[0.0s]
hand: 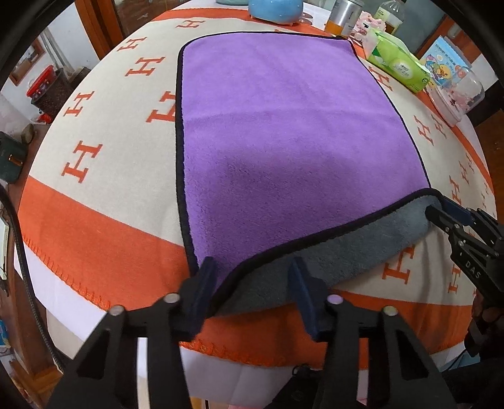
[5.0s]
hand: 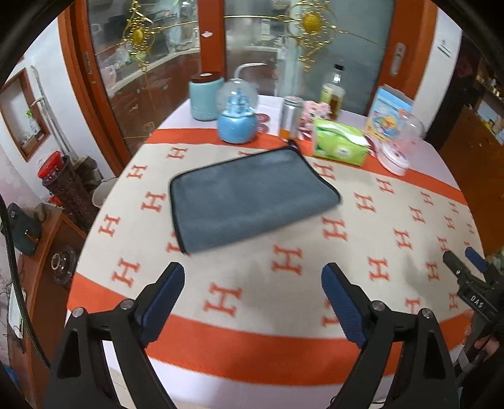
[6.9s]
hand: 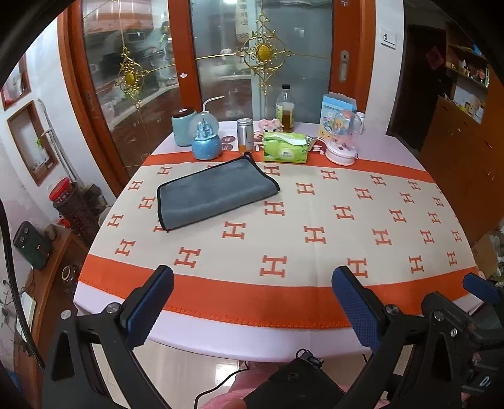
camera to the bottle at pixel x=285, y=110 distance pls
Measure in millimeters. 659 millimeters
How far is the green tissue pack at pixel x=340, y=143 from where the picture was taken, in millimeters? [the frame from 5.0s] 391 millimeters
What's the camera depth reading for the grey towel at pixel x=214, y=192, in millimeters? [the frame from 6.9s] 487 millimeters
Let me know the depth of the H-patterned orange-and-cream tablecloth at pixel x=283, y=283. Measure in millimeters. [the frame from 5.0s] 275 millimeters
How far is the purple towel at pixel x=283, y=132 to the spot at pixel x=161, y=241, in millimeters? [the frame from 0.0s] 135 millimeters
